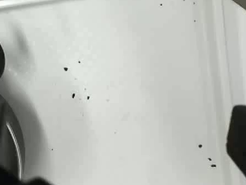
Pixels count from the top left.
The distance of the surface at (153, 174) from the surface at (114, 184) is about 6 cm.
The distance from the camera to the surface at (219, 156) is 64 cm.
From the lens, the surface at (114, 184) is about 63 cm away.
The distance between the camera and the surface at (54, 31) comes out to 58 cm.
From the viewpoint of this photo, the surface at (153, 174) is 63 cm away.
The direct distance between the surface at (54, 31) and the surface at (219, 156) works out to 30 cm.
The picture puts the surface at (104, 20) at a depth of 58 cm.
